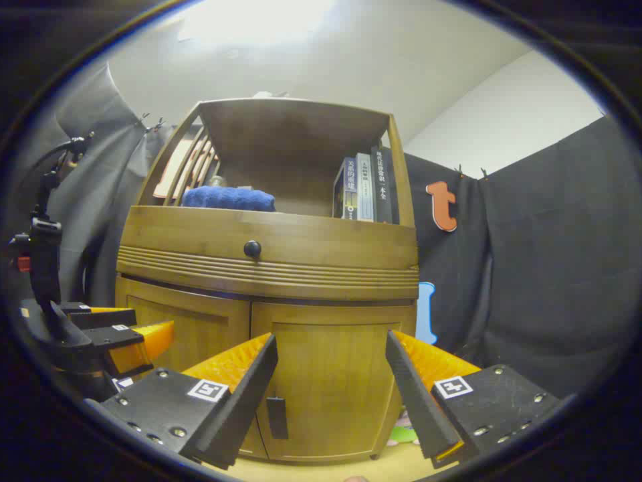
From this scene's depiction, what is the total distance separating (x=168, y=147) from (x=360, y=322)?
55.0 cm

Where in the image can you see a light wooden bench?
(315, 468)

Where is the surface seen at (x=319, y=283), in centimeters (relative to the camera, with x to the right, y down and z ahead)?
(-0.2, 6.7, 29.2)

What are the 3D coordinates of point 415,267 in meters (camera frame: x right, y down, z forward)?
(0.153, 0.048, 0.320)

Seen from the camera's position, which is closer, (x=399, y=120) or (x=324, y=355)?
(x=324, y=355)

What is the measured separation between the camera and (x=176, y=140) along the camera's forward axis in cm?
36.3

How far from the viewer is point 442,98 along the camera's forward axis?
1647 mm

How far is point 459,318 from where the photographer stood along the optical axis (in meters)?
0.72

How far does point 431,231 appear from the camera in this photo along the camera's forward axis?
0.83m

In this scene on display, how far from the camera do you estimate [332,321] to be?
0.954 ft

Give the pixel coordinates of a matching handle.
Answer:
[277,416]

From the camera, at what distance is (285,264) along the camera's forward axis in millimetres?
295

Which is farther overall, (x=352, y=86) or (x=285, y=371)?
(x=352, y=86)

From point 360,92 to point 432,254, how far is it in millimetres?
2189

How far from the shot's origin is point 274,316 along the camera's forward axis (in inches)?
11.08

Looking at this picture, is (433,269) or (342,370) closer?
(342,370)

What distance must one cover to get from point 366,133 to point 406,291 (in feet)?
1.74

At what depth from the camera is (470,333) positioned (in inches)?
27.76

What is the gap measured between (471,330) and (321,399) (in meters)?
0.83
